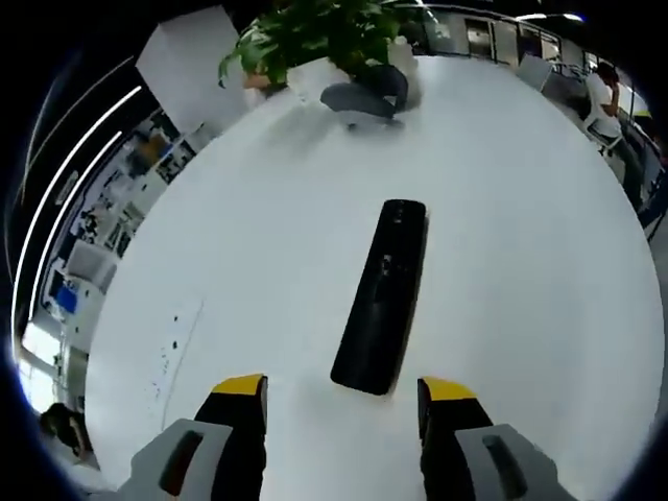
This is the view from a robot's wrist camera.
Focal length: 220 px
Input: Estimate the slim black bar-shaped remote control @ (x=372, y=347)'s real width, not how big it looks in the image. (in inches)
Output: 1.5 in wide.
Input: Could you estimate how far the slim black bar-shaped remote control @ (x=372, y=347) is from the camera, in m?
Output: Approximately 0.129 m.
